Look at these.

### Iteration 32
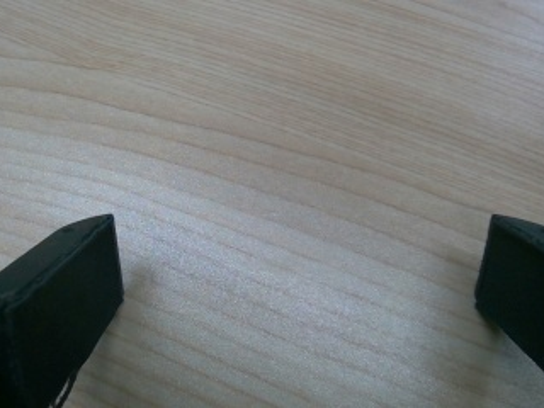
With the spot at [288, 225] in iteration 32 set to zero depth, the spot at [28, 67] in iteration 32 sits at 1.0 in.
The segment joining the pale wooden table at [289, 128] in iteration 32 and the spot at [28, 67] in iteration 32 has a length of 3.9 in.

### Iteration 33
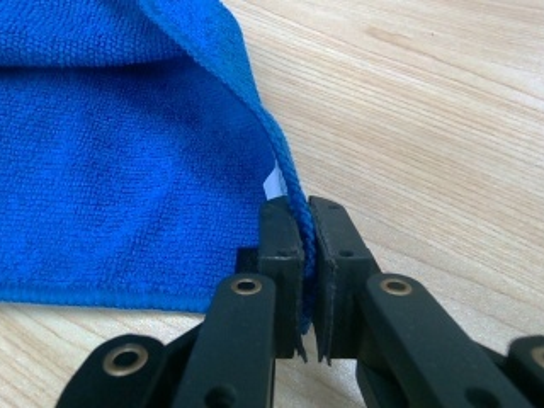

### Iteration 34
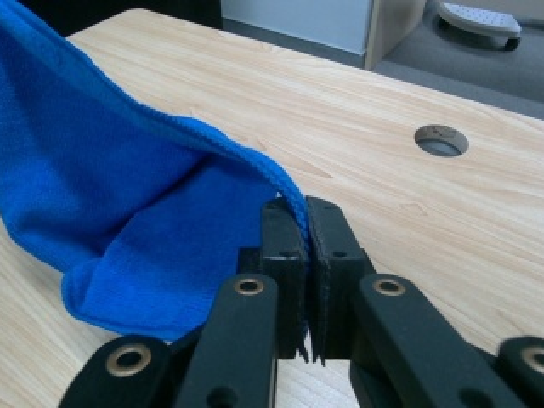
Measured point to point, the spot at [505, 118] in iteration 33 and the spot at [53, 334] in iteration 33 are 7.0 in apart.
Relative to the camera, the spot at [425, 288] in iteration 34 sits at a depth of 10.0 in.
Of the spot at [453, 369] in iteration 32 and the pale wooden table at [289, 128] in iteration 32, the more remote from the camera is the pale wooden table at [289, 128] in iteration 32.
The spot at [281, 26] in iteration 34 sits 65.4 in from the camera.
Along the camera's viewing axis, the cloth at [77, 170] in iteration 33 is 4.8 in out.
